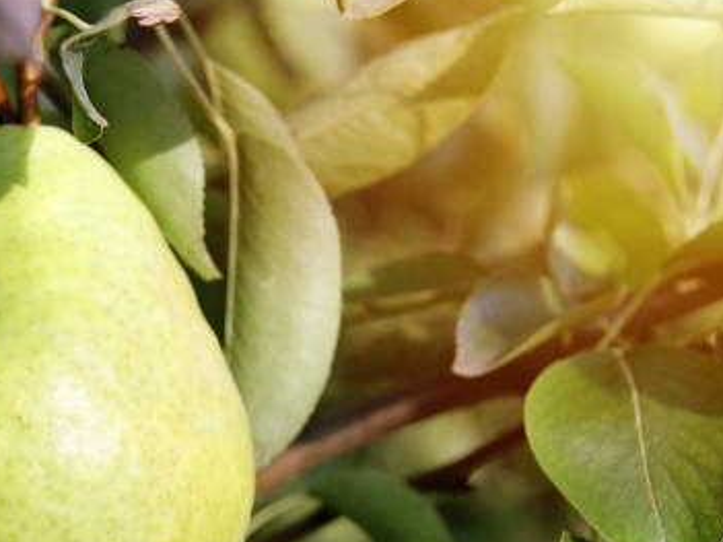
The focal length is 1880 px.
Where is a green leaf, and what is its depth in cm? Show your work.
Pixel: (277, 275)
Edge pixels: (256, 89), (285, 444)
Span in the image = √((285 - 256)² + (444 - 89)²) = 356 px
True span ≈ 6.6 cm
Depth = focal length × true span / span in the image = 1880 × 6.6 / 356 = 34.9 cm
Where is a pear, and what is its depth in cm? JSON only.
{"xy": [46, 423], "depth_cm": 30.4}
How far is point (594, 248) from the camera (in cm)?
40.4
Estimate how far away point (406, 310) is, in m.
0.42
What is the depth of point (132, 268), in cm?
33.0
